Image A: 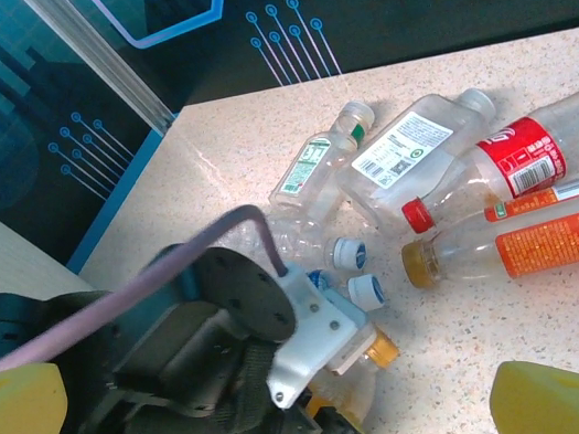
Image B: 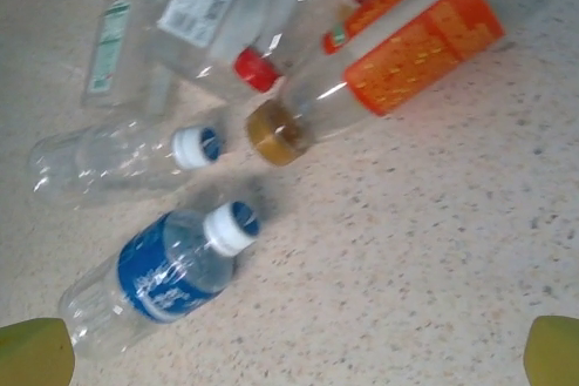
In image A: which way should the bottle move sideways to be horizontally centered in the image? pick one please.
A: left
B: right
A
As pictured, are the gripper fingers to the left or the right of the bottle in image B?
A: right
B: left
A
